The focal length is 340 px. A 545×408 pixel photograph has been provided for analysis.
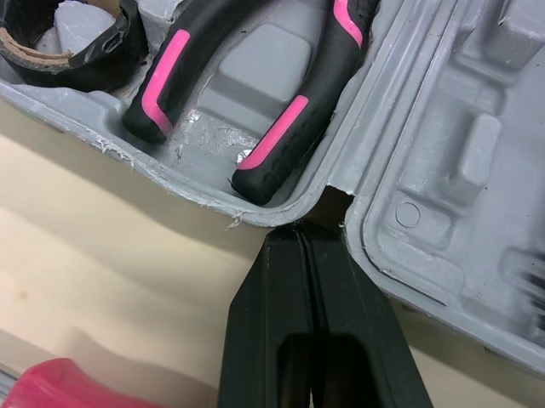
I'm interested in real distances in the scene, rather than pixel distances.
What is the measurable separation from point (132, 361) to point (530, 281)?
0.380ft

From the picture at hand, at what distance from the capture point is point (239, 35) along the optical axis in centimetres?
10.6

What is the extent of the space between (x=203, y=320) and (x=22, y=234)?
0.06 meters

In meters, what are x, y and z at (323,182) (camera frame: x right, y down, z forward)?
(0.012, -0.005, 0.080)

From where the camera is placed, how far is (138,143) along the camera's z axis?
9.2cm

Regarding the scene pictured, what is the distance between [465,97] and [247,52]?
2.84 inches

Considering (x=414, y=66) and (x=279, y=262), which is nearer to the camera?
(x=279, y=262)

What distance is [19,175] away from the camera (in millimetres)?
105

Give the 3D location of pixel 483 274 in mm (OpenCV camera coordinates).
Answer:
(60, 21, 95)

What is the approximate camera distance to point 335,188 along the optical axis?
8.4cm

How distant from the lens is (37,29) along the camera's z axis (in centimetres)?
10.0

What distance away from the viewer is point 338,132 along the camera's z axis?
0.08 meters

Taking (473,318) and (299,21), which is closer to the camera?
(473,318)

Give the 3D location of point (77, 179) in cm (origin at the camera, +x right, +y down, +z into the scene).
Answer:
(-6.2, -0.8, 10.6)

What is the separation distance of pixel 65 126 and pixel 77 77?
0.02 meters

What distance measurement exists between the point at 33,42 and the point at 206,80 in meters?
0.05

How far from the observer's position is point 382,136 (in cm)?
8.6

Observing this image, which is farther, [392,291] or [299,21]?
[299,21]

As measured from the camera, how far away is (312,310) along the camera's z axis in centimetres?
6.1

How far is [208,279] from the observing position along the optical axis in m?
0.10
